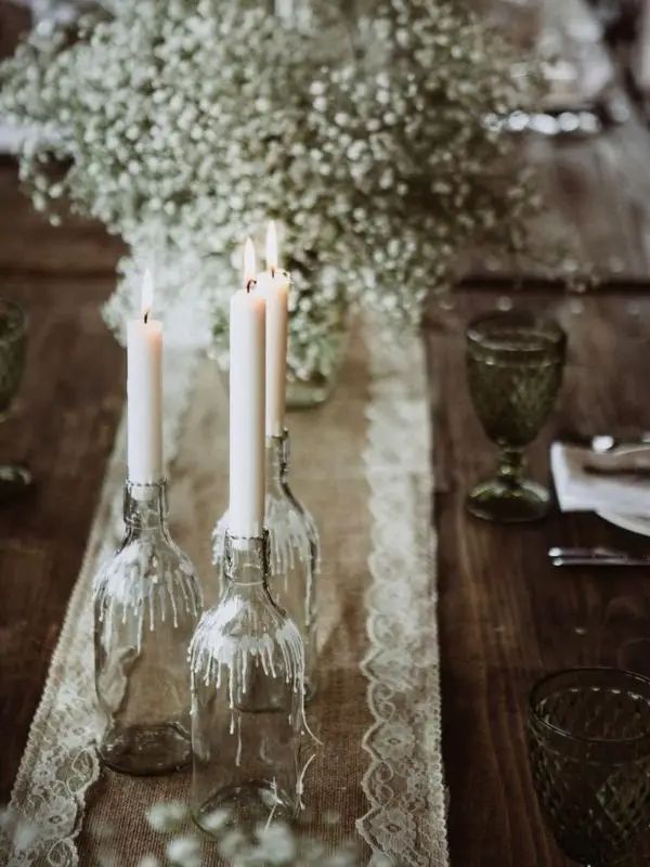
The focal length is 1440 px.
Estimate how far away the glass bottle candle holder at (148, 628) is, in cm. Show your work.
Edge pixels: (148, 485), (148, 776)
True size ≈ 22.9 cm
Size in the image = 776 - 485 = 291 px
Depth = focal length · true size / size in the image = 1440 · 22.9 / 291 = 113.3 cm
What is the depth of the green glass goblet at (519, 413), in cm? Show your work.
Edge pixels: (516, 309), (516, 522)
True size ≈ 22.5 cm
Size in the image = 522 - 309 = 213 px
Depth = focal length · true size / size in the image = 1440 · 22.5 / 213 = 152.1 cm
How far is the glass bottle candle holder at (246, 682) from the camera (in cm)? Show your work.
Edge pixels: (246, 538), (250, 829)
True size ≈ 21.0 cm
Size in the image = √((250 - 246)² + (829 - 538)²) = 291 px
Depth = focal length · true size / size in the image = 1440 · 21.0 / 291 = 103.9 cm
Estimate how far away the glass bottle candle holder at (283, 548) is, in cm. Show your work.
Edge pixels: (283, 430), (307, 700)
True size ≈ 23.2 cm
Size in the image = √((307 - 283)² + (700 - 430)²) = 271 px
Depth = focal length · true size / size in the image = 1440 · 23.2 / 271 = 123.3 cm
